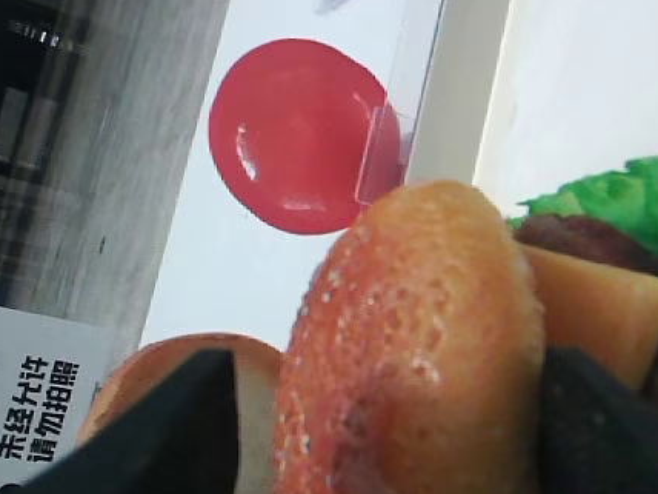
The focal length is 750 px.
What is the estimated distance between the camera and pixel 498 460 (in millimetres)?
105

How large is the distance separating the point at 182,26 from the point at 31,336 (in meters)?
3.063

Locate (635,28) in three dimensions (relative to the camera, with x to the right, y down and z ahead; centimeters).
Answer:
(9.2, -6.6, 22.0)

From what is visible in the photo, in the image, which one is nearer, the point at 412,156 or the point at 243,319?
the point at 412,156

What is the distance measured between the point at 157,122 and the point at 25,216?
2.056 metres

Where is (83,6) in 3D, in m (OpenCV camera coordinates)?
(-2.047, -2.016, 6.525)

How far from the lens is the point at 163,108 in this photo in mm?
5081

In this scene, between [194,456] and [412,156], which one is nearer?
[194,456]

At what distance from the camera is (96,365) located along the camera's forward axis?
2.698 meters

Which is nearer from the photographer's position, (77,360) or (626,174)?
(626,174)

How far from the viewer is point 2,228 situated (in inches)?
254.86

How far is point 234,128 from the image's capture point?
0.985 feet

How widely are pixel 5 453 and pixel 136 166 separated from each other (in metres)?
3.090

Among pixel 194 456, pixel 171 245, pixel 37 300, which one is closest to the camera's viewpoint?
pixel 194 456

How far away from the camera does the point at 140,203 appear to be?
4.970m

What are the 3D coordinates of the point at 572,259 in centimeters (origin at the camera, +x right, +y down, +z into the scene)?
(5.0, 0.3, 15.0)

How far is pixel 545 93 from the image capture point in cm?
25.3

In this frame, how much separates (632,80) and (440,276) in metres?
0.137

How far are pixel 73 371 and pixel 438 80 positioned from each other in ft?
8.483

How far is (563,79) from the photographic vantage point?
0.805ft

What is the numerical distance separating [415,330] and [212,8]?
472.2 cm

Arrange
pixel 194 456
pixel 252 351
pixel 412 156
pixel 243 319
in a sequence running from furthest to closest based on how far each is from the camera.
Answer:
pixel 243 319, pixel 252 351, pixel 412 156, pixel 194 456

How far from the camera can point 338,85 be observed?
31.4 cm
